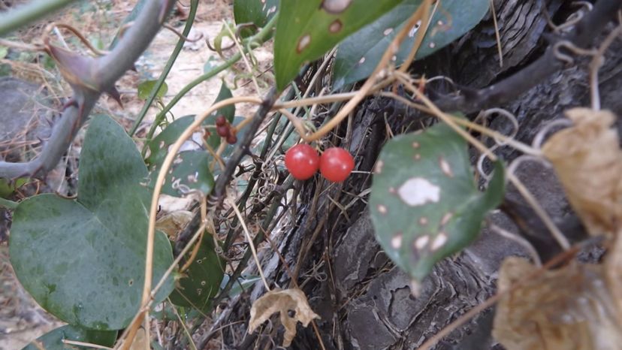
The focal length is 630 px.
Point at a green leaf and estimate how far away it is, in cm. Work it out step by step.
Position in the image: (92, 237)
Opposite edges: (73, 323), (114, 122)
Span in the image = √((114 - 73)² + (323 - 122)²) = 205 px
Actual span ≈ 5.7 cm
Distance = focal length × actual span / span in the image = 630 × 5.7 / 205 = 17.5 cm
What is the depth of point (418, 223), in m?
0.11
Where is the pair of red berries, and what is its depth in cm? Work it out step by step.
Position in the image: (313, 162)
Opposite edges: (285, 160), (353, 166)
Span in the image = √((353 - 285)² + (166 - 160)²) = 68 px
Actual span ≈ 1.7 cm
Distance = focal length × actual span / span in the image = 630 × 1.7 / 68 = 15.8 cm
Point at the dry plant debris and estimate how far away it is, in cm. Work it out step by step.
Position in the image: (283, 309)
Opposite edges: (251, 311), (315, 312)
Span in the image = √((315 - 251)² + (312 - 311)²) = 64 px
Actual span ≈ 1.7 cm
Distance = focal length × actual span / span in the image = 630 × 1.7 / 64 = 16.7 cm
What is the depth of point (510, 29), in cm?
16.0
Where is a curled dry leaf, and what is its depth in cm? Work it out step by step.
Position in the image: (173, 222)
Opposite edges: (157, 229), (192, 214)
Span in the image = √((192 - 157)² + (229 - 214)²) = 38 px
Actual span ≈ 1.3 cm
Distance = focal length × actual span / span in the image = 630 × 1.3 / 38 = 21.6 cm
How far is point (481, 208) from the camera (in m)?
0.11
